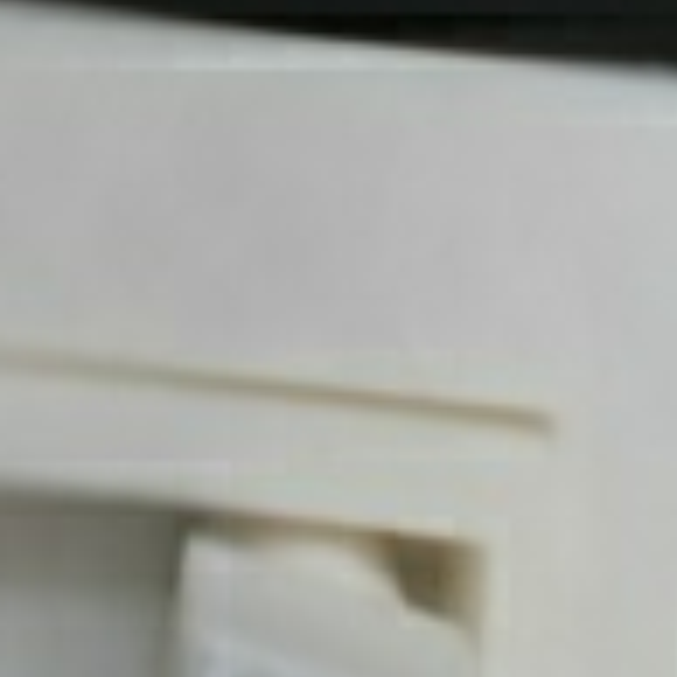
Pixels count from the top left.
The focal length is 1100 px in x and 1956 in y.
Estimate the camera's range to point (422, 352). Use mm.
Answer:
115mm
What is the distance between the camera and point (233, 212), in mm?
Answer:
112mm
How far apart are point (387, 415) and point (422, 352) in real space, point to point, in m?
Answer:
0.005m
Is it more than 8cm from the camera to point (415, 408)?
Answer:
yes
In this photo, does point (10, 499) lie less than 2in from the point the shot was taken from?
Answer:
no
